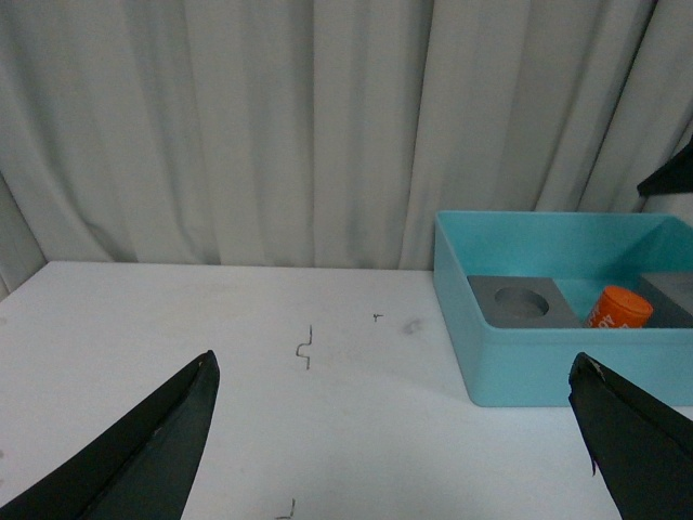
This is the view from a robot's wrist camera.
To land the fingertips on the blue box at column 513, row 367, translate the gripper 13.9 cm right, 19.8 cm down and 20.7 cm forward.
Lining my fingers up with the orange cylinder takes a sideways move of 25.5 cm right.
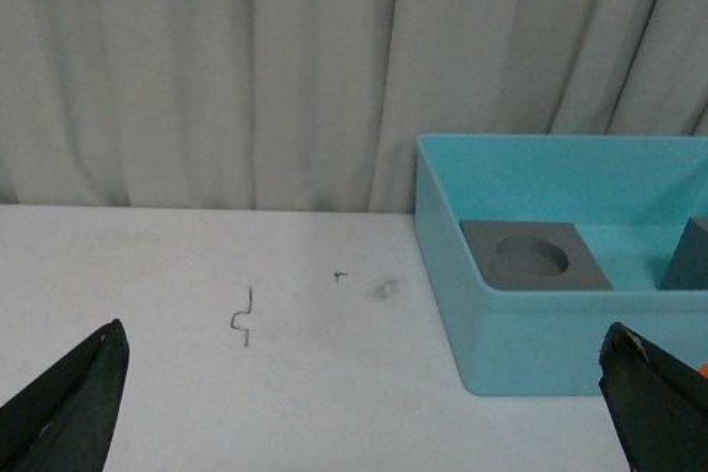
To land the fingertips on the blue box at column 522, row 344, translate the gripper 13.8 cm right, 20.0 cm down and 20.8 cm forward.
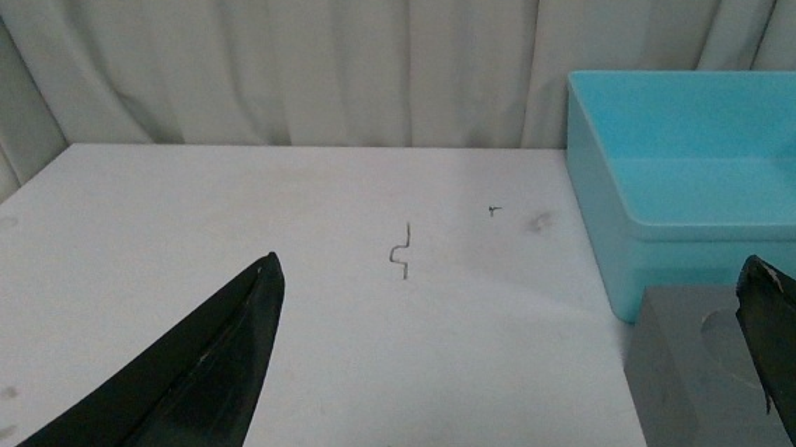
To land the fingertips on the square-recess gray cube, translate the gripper 11.5 cm right, 17.6 cm down and 9.7 cm forward.
